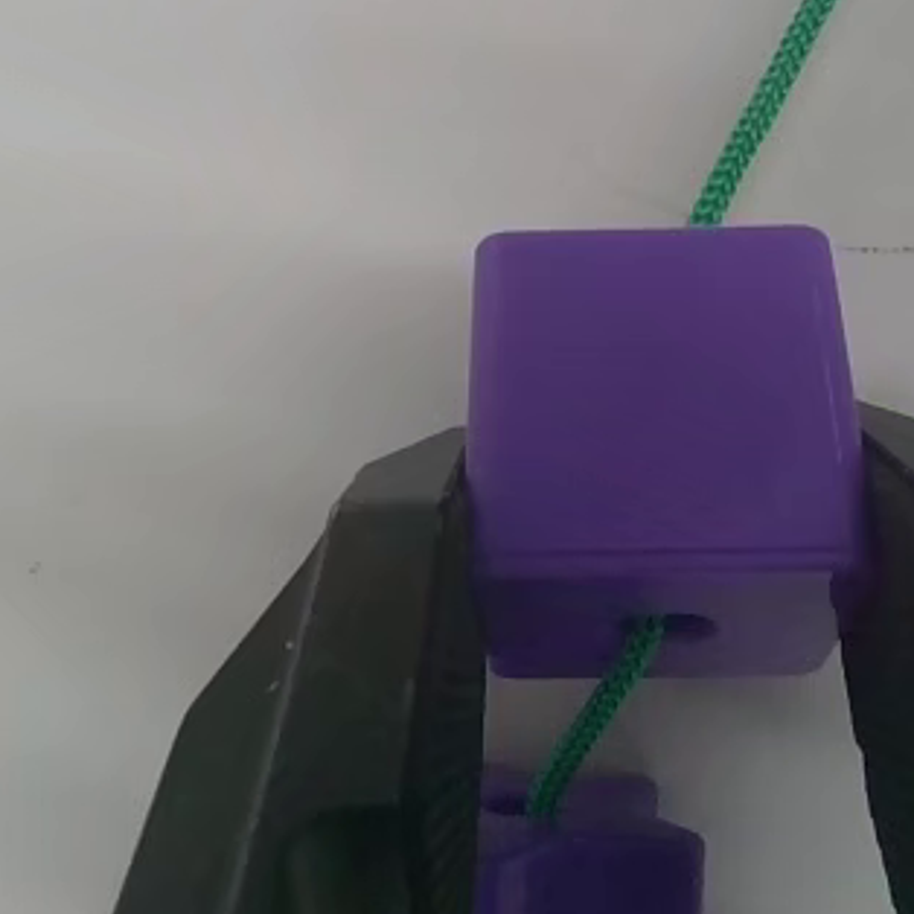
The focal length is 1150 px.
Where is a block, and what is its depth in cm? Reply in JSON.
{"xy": [662, 426], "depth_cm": 8.3}
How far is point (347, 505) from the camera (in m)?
0.077
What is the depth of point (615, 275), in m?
0.089
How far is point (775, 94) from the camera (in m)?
0.116
